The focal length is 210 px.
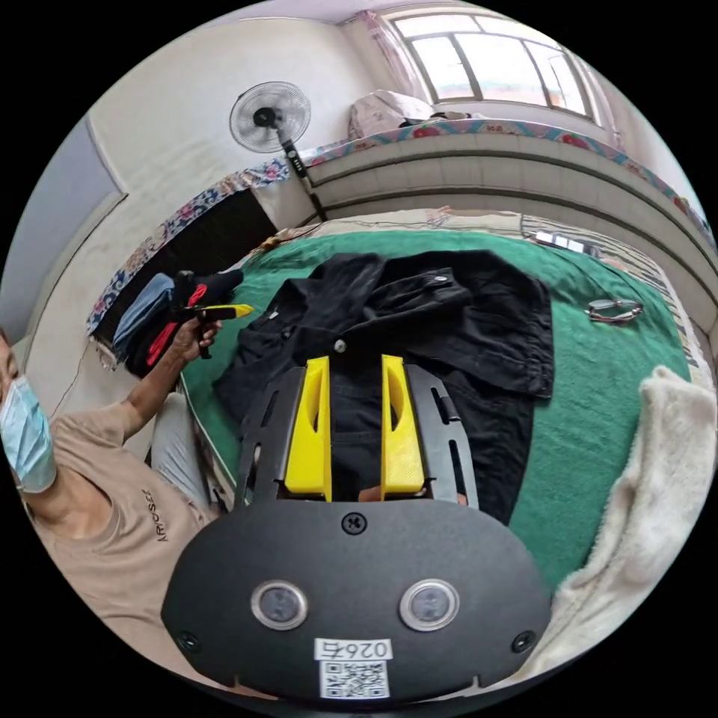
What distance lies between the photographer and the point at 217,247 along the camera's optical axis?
1041 millimetres

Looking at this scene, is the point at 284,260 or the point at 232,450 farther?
the point at 284,260

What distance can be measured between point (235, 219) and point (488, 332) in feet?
5.049

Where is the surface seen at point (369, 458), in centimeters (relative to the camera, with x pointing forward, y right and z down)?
(24.2, 1.1, 12.0)

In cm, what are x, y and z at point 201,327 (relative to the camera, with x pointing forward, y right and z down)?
(36.9, -34.0, -7.2)

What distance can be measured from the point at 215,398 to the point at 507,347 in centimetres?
61.0

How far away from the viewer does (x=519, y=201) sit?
759mm

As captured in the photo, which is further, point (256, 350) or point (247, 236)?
point (247, 236)

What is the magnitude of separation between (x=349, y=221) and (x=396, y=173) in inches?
26.97

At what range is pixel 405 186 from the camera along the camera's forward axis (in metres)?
1.075

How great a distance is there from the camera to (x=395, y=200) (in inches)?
46.87

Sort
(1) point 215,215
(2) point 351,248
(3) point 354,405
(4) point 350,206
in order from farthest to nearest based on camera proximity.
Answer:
1. (4) point 350,206
2. (1) point 215,215
3. (2) point 351,248
4. (3) point 354,405

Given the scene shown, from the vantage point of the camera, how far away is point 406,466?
64 mm

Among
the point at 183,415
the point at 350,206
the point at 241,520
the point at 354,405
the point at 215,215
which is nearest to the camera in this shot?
the point at 241,520

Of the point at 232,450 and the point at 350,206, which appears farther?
the point at 350,206

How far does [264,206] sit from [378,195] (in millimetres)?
812

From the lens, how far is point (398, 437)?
73 millimetres

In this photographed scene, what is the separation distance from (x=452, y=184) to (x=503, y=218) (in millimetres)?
761

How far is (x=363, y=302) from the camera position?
379 mm

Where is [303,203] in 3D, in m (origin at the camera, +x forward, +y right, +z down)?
(1.402, -0.472, -1.289)

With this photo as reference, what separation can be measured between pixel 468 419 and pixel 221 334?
29.21 inches

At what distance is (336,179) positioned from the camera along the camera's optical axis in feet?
3.979

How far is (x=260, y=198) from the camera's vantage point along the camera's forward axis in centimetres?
110.3
